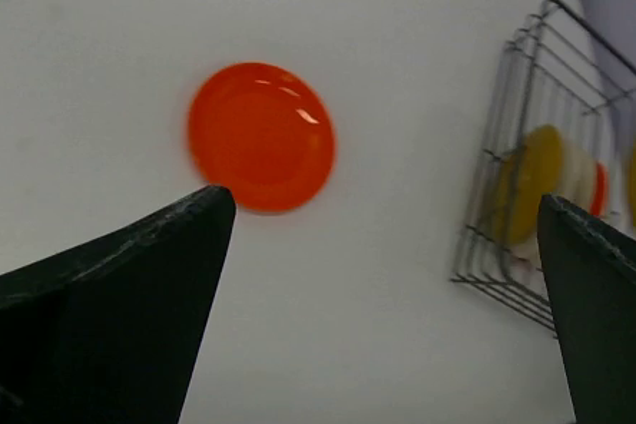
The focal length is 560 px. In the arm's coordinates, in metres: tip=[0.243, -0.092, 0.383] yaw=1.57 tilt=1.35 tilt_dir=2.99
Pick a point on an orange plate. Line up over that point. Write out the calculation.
Orange plate: at (258, 126)
Where the gripper would land: (118, 321)
Error right in the image ≈ 0.087 m
Error up in the image ≈ 0.185 m
Image right, in the arm's axes = (cos(yaw), sin(yaw)) = (cos(1.57), sin(1.57)) = (0.001, 1.000)
Image up, in the arm's axes = (-sin(yaw), cos(yaw)) = (-1.000, 0.001)
Move = error right × image right + error up × image up = 0.087 × (0.001, 1.000) + 0.185 × (-1.000, 0.001) = (-0.185, 0.087) m
Goal = tip + move = (0.243, -0.092) + (-0.185, 0.087) = (0.058, -0.005) m
Length of the move = √((-0.185)² + 0.087²) = 0.204 m
Lined up before the move (within 0.02 m)? 0.204 ≥ 0.02, so no
